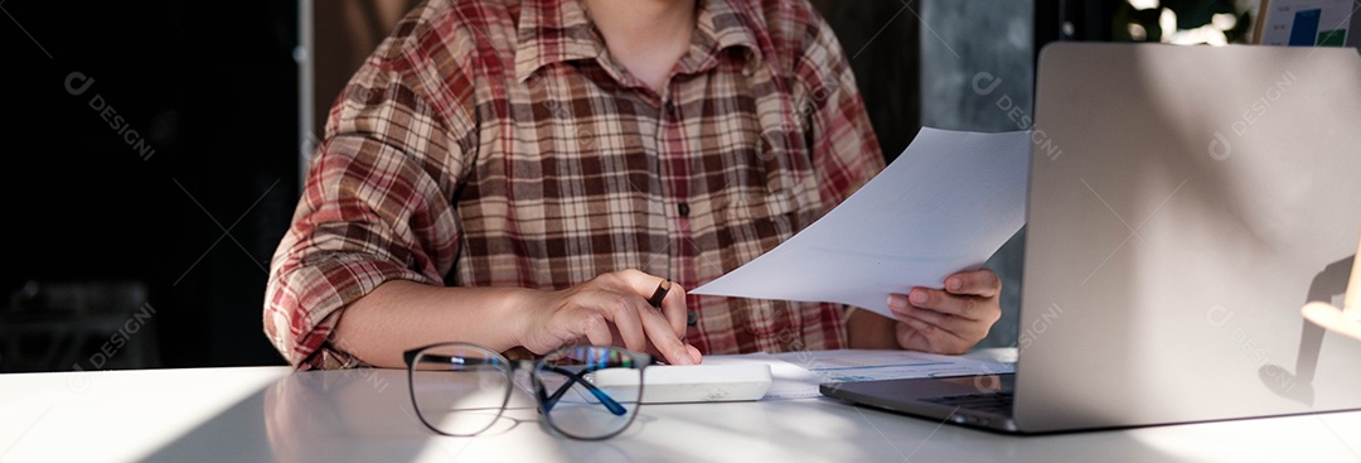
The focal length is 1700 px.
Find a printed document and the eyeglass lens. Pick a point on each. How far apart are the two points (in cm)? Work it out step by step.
Printed document: at (901, 226), depth ≈ 109.8 cm
Eyeglass lens: at (590, 390), depth ≈ 104.8 cm
Gap across the image ≈ 22.3 cm
Depth gap = 109.8 - 104.8 = 5.0 cm
Distance = √(gap across the image² + depth gap²) = √(22.3² + 5.0²) = 22.9 cm
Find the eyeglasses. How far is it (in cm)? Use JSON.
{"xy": [556, 381], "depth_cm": 109.3}
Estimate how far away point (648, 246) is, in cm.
161.8
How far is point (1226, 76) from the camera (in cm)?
92.2
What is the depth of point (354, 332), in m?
1.367
